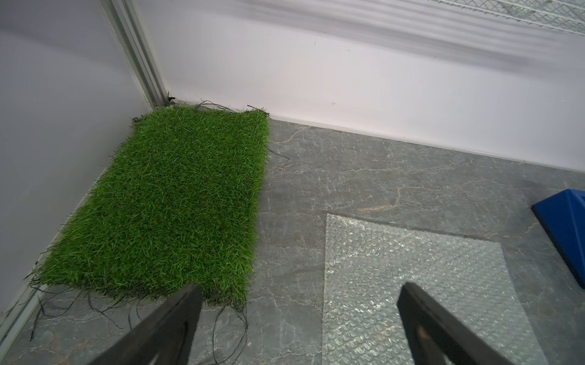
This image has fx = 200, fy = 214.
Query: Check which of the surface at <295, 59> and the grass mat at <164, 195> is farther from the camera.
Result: the surface at <295, 59>
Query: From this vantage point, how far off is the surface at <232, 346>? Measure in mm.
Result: 238 millimeters
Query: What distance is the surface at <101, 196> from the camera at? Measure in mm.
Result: 290 millimeters
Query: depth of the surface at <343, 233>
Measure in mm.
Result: 334 millimeters
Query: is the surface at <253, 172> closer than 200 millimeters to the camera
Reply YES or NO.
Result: NO
